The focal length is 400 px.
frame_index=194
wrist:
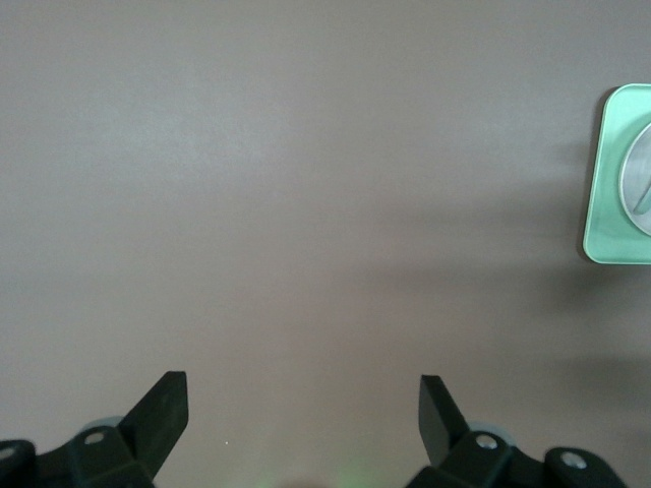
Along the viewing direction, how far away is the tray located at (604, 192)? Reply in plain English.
The camera is separated from the tray located at (604, 192) by 0.596 m.
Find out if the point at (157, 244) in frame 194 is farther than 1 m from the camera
no
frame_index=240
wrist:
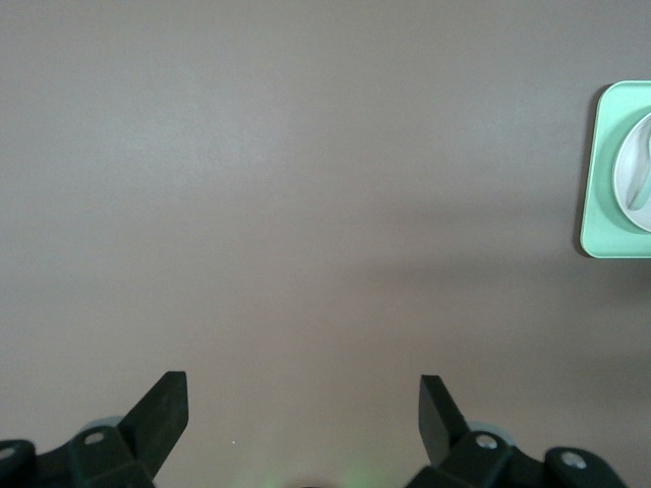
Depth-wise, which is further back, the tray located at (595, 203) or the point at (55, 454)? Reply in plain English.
Of the two, the tray located at (595, 203) and the point at (55, 454), the farther is the tray located at (595, 203).
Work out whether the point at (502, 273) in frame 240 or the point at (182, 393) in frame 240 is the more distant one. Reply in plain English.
In terms of distance to the camera, between the point at (502, 273) in frame 240 and the point at (182, 393) in frame 240 the larger belongs to the point at (502, 273) in frame 240.
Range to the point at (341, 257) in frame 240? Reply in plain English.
From the look of it, the point at (341, 257) in frame 240 is 0.622 m from the camera.
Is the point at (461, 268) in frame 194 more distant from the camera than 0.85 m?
no
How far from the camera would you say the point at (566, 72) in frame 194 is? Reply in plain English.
The z-distance from the camera to the point at (566, 72) in frame 194 is 0.568 m.
